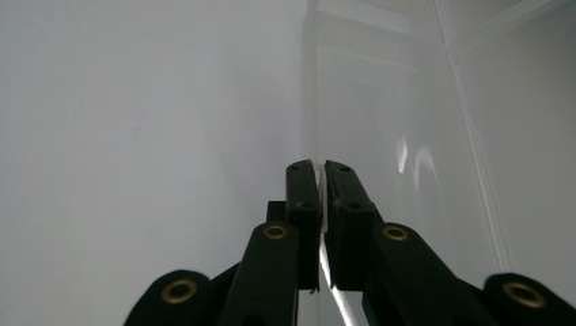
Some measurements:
Which of the point at 243,23 or the point at 375,106 is the shorter distance from the camera? point at 375,106
What's the range from the camera to the point at 82,46? Answer in inches. Just the number. 7.6
What's the distance to the plastic box seen at 381,107 from the camera position? Answer in inches. Just the number. 5.9
How far does the point at 169,200 lie from the point of view of this shot? Answer in inches. Just the number. 6.2
Tell me the distance between the point at 79,95 and the plastic box seen at 381,107. Answer in inches. Just the number. 6.9
Say the depth of the point at 393,193. Answer in inches. Just the number. 5.1
What is the distance between the point at 243,23 and the point at 393,193, measured point to point? Answer in inches. Just the number. 6.7
